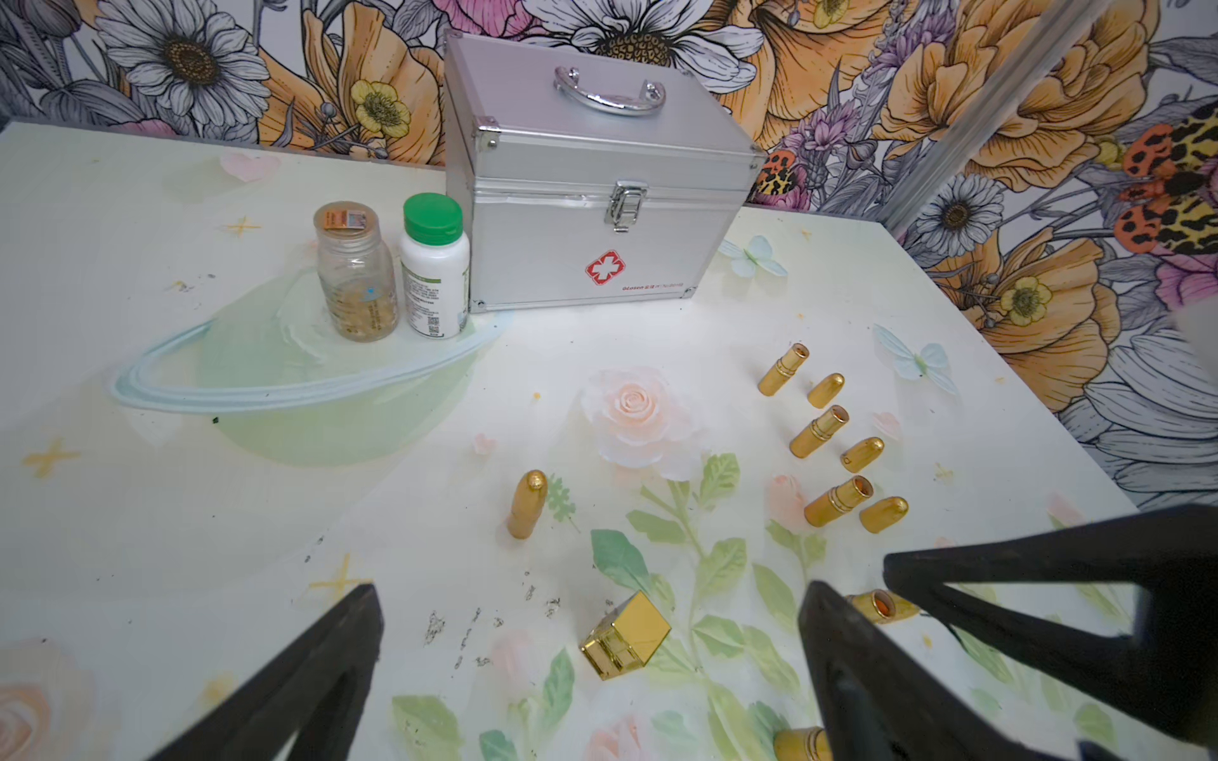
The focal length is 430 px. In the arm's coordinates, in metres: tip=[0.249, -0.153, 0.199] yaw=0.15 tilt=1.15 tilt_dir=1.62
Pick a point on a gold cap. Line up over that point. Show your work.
Gold cap: at (890, 508)
Going straight down, the gripper lands at: (515, 684)
Gap right in the picture ≈ 0.294 m
Gap up in the picture ≈ 0.115 m
Picture right, in the arm's axes = (cos(yaw), sin(yaw)) = (cos(0.15), sin(0.15)) = (0.989, 0.149)
Picture up, in the arm's axes = (-sin(yaw), cos(yaw)) = (-0.149, 0.989)
Move = gap right × picture right + gap up × picture up = 0.294 × (0.989, 0.149) + 0.115 × (-0.149, 0.989) = (0.274, 0.158) m
Goal = tip + move = (0.249, -0.153) + (0.274, 0.158) = (0.523, 0.005) m
Distance to move = √(0.274² + 0.158²) = 0.316 m
Lined up before moving (within 0.02 m)? 0.316 ≥ 0.02, so no
